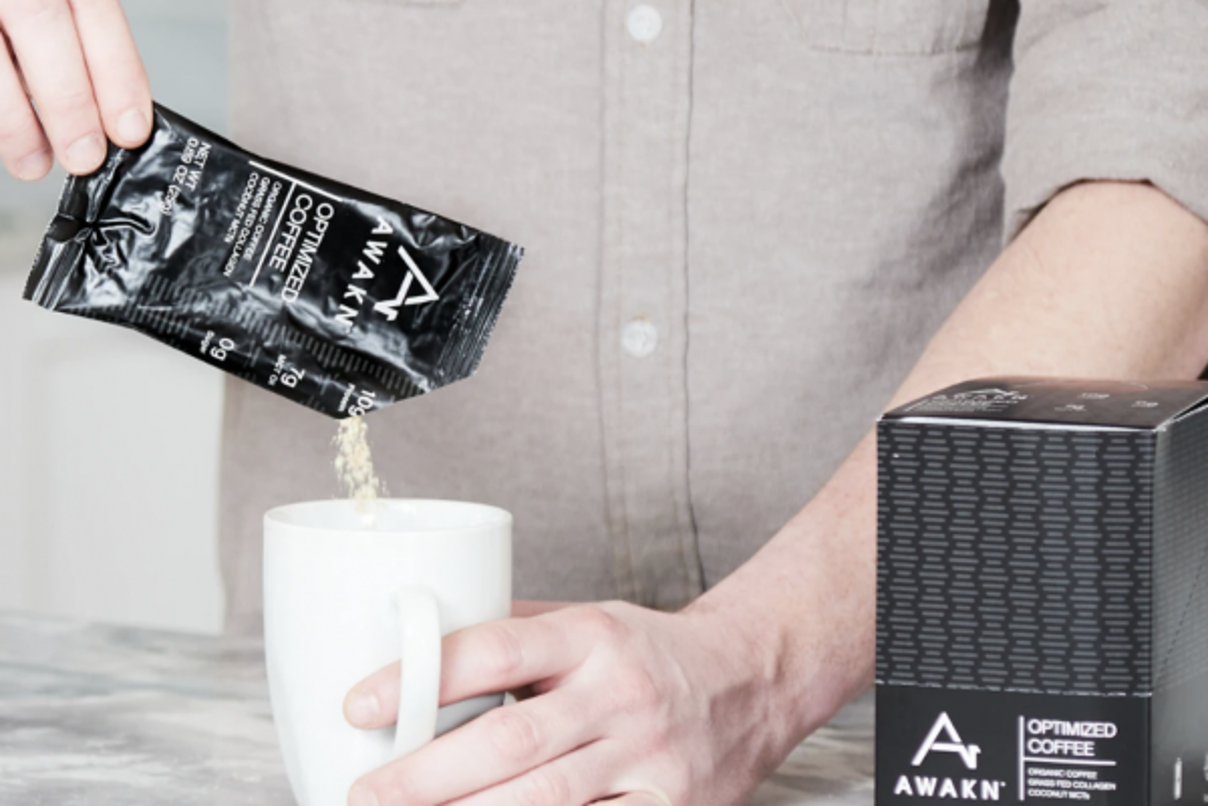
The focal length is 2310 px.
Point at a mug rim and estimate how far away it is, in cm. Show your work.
Position in the image: (443, 502)
Edge pixels: (264, 514), (512, 518)
Apparent size = sqrt((512 - 264)**2 + (518 - 514)**2) = 248 px
Physical size ~ 8.3 cm
Depth = focal length * physical size / apparent size = 2310 * 8.3 / 248 = 77.3 cm
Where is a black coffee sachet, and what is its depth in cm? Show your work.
Position in the image: (274, 271)
Edge pixels: (57, 218), (492, 327)
Apparent size = sqrt((492 - 57)**2 + (327 - 218)**2) = 448 px
Physical size ~ 16.4 cm
Depth = focal length * physical size / apparent size = 2310 * 16.4 / 448 = 84.6 cm
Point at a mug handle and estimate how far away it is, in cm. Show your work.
Position in the image: (417, 669)
Edge pixels: (415, 750), (421, 587)
Apparent size = sqrt((421 - 415)**2 + (750 - 587)**2) = 163 px
Physical size ~ 5.0 cm
Depth = focal length * physical size / apparent size = 2310 * 5.0 / 163 = 70.9 cm
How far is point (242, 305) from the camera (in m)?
0.845
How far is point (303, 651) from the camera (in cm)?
73.2
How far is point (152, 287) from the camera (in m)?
0.848
